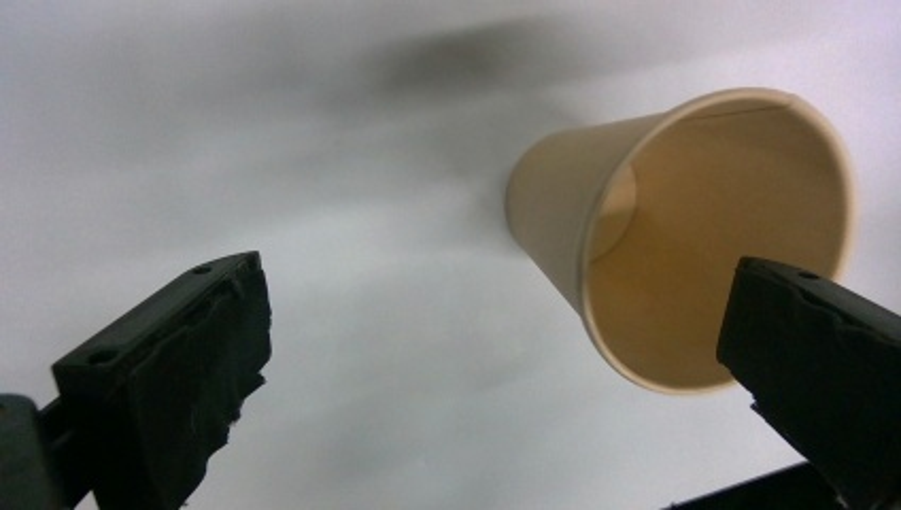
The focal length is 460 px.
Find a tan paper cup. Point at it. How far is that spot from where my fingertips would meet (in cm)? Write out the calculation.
Where the fingertips would meet: pixel (489, 285), depth ≈ 11.4 cm
Tan paper cup: pixel (655, 196), depth ≈ 17.4 cm
Forward = object depth − fingertip depth = 17.4 − 11.4 = 6.0 cm
Right of the fingertips ≈ 6.8 cm
Down from the fingertips ≈ -3.0 cm
Total distance = √(forward² + right² + down²) = √(6.0² + 6.8² + (-3.0)²) = 9.6 cm
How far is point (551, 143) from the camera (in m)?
0.16
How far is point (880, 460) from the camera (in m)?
0.06
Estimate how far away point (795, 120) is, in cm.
10.5
